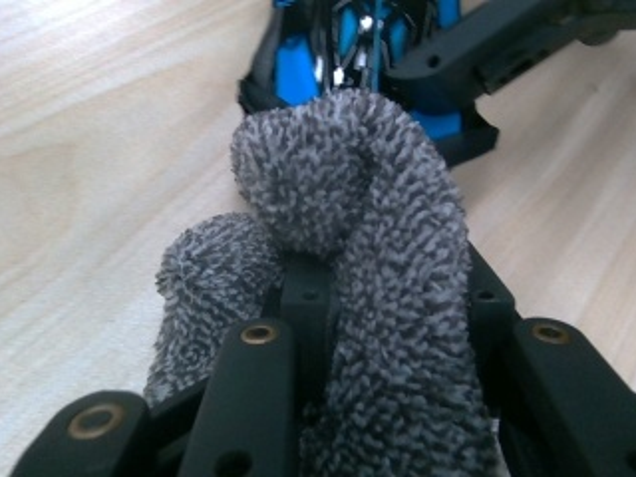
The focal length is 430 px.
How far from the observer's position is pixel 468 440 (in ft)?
0.202

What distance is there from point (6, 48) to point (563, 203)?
0.189 m

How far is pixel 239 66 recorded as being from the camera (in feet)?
0.485

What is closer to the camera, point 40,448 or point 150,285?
point 40,448

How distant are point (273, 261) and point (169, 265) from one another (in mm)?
21

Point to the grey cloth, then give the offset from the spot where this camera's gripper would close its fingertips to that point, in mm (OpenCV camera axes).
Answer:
(352,199), offset (-9, -13, -34)

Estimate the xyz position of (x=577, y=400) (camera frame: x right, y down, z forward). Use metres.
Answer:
(0.033, 0.020, 0.053)

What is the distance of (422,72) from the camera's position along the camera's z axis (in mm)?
100

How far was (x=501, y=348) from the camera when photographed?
0.223ft

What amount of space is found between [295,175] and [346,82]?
0.167 ft

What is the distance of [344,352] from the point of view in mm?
69

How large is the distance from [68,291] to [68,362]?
0.018 meters

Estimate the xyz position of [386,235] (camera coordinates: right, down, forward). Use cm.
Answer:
(1.2, -0.1, 7.2)

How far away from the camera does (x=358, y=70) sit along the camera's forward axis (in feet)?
0.384

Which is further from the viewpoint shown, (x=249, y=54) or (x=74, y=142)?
(x=249, y=54)

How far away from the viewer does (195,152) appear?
0.132m

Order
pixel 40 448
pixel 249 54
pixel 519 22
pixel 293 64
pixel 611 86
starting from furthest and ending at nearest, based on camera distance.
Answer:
pixel 611 86, pixel 249 54, pixel 293 64, pixel 519 22, pixel 40 448

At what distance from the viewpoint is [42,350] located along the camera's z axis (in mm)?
104
